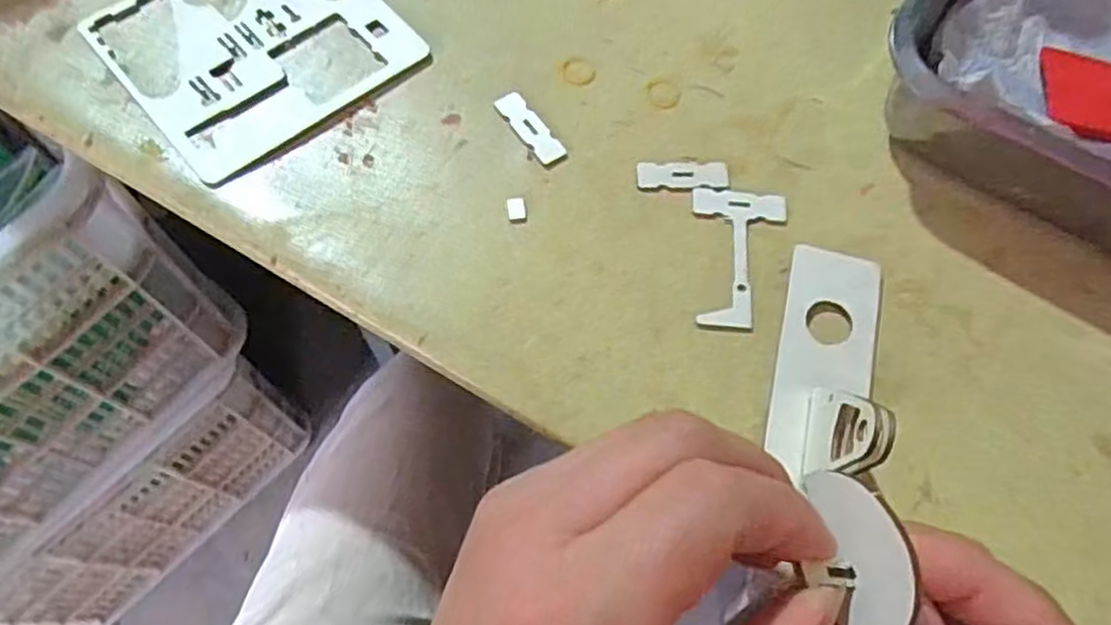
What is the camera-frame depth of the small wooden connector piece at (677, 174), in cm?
40.3
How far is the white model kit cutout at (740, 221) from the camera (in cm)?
38.6
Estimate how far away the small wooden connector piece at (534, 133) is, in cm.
41.1
